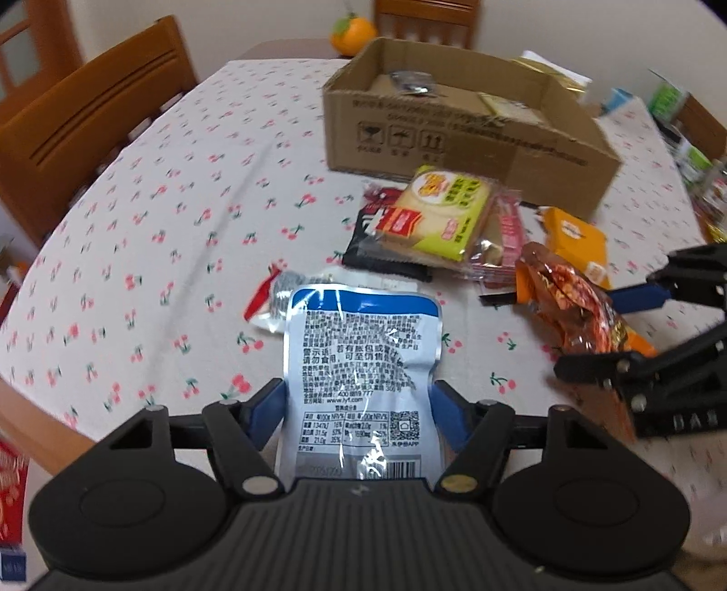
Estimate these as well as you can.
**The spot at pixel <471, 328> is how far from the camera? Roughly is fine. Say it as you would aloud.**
two hundred one millimetres

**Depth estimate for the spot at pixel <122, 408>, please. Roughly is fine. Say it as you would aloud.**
one hundred sixty-two millimetres

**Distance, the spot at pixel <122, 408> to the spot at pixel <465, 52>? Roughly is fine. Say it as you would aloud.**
five hundred twenty millimetres

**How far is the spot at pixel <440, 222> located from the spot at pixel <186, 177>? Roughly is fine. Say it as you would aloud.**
two hundred thirty-nine millimetres

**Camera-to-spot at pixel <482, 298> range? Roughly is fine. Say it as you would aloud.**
two hundred twelve millimetres

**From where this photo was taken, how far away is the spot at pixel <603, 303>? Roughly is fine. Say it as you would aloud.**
one hundred fifty-nine millimetres

